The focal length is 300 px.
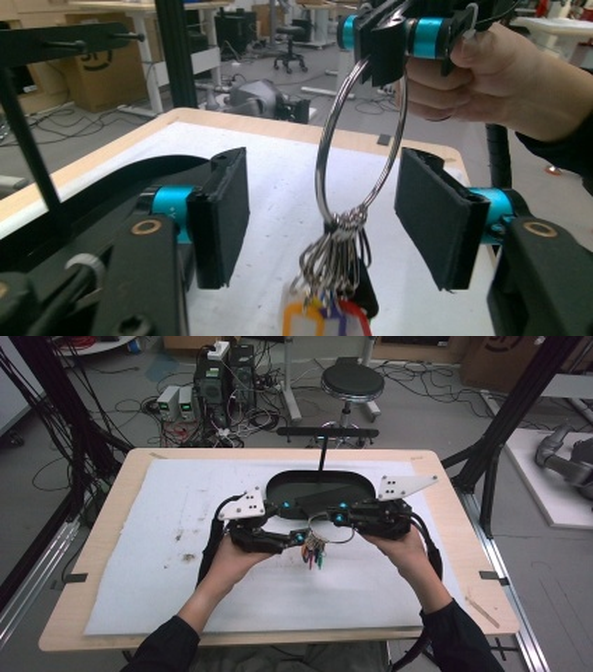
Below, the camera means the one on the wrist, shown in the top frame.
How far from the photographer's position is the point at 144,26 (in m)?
1.867

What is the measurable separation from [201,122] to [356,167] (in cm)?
33.2

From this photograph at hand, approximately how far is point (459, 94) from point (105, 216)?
0.362 metres

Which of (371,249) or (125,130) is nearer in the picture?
(371,249)

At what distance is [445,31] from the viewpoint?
115 mm

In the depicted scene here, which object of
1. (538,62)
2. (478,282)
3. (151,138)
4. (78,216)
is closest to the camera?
(538,62)

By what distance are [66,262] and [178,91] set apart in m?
1.127

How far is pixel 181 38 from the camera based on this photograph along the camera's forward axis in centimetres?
119.2

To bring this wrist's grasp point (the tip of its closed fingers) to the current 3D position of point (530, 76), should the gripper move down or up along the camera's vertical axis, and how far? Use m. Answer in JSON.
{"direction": "up", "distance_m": 0.069}

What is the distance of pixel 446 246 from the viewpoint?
7.8 cm

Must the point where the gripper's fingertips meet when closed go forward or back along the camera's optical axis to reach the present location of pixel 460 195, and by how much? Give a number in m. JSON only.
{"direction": "back", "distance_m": 0.036}

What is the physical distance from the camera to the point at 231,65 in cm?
351.8

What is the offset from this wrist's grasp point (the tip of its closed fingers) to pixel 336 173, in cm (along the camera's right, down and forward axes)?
(4.8, 0.2, 31.9)

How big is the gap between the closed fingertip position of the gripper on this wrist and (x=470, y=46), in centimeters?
12.2

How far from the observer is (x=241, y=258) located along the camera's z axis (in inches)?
11.47

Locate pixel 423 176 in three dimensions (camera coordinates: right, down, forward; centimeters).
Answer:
(3.9, 0.3, 9.2)

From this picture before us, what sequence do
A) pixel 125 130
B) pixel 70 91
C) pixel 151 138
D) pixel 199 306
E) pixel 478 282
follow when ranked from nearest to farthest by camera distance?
pixel 199 306 < pixel 478 282 < pixel 151 138 < pixel 125 130 < pixel 70 91

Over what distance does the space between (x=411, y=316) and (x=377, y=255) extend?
0.214 ft

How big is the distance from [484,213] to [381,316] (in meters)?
0.206

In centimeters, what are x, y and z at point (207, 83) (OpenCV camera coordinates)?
(-76.8, -73.0, 265.4)

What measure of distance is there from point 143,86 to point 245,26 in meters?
1.706

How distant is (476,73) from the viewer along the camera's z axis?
198 mm

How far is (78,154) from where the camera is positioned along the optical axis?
1.664m

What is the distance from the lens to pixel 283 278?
27.2cm

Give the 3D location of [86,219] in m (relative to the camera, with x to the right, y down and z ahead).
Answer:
(-0.227, 0.057, 0.326)

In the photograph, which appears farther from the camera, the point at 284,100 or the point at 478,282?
the point at 284,100
